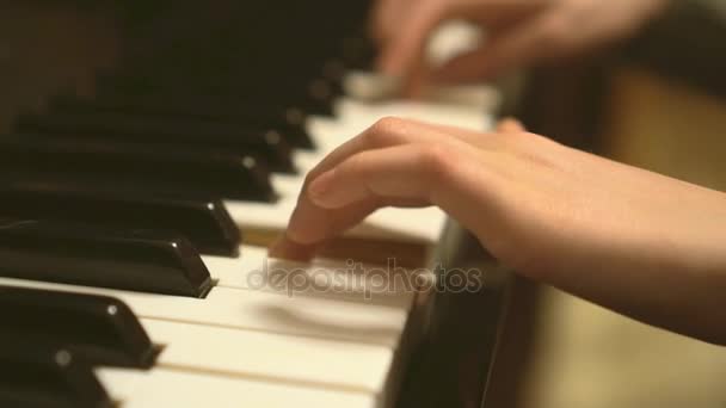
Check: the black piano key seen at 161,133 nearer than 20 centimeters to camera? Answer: No.
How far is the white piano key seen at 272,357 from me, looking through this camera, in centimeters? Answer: 24 centimeters.
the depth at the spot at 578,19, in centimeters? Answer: 45 centimeters.
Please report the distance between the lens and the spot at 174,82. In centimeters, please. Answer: 39 centimeters.
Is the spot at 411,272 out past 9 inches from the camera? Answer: Yes.
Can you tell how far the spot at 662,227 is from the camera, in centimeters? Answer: 25 centimeters.
